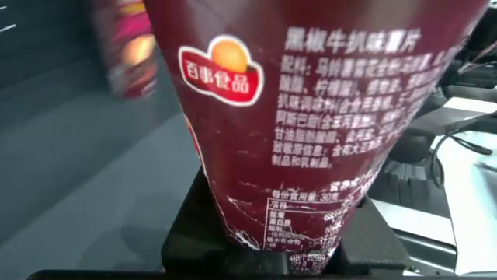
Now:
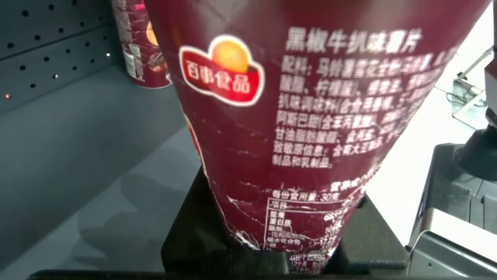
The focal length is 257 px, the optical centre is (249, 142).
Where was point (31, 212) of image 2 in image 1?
[26, 198]
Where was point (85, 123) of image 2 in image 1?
[68, 131]
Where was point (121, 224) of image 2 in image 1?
[100, 201]
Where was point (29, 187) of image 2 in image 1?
[23, 180]
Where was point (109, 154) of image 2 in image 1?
[88, 153]
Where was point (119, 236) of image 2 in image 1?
[98, 209]
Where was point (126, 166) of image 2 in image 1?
[103, 160]
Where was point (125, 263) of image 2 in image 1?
[103, 228]
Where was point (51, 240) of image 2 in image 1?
[44, 216]
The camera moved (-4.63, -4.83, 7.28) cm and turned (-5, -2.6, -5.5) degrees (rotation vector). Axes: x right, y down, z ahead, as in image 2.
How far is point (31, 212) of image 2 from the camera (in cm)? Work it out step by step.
In image 1: (26, 198)
Lens distortion: small
With the camera's turn undone = (26, 198) rotated by (5, 2.6, 5.5) degrees = (45, 153)
Disparity in y = 153 - 212 = -59 px
Pixels from centre = 153 - 142 = 11 px
Depth = (focal length * move down - pixels from centre * move ahead) / disparity = (257 * (-4.83) - 11 * 7.28) / (-59) = (-1241.31 - 80.08) / (-59) = -1321.39 / (-59) = 22.4 cm
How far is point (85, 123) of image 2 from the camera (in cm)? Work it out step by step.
In image 1: (68, 131)
Lens distortion: small
With the camera's turn undone = (68, 131) rotated by (5, 2.6, 5.5) degrees = (86, 93)
Disparity in y = 93 - 123 = -30 px
Pixels from centre = 93 - 142 = -49 px
Depth = (focal length * move down - pixels from centre * move ahead) / disparity = (257 * (-4.83) - (-49) * 7.28) / (-30) = (-1241.31 - (-356.72)) / (-30) = -884.59 / (-30) = 29.5 cm
